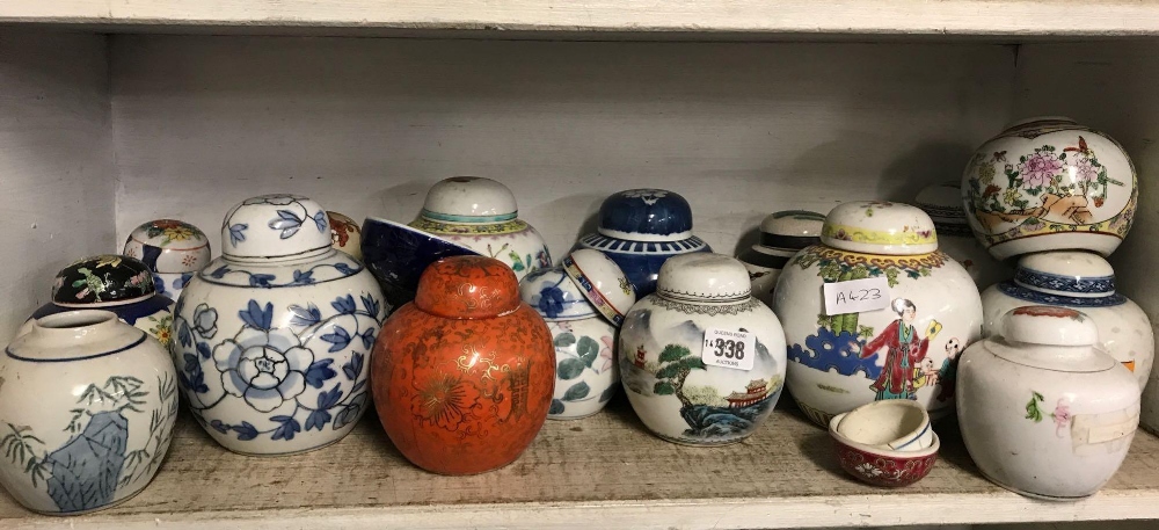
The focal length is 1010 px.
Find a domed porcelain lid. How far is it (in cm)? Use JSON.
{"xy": [880, 229], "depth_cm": 73.2}
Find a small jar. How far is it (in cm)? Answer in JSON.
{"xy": [1045, 406], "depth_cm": 65.1}
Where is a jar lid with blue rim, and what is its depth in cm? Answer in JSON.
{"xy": [275, 227], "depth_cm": 69.3}
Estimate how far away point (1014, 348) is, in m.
0.69
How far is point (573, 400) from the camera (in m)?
0.78
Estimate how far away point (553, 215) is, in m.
0.93
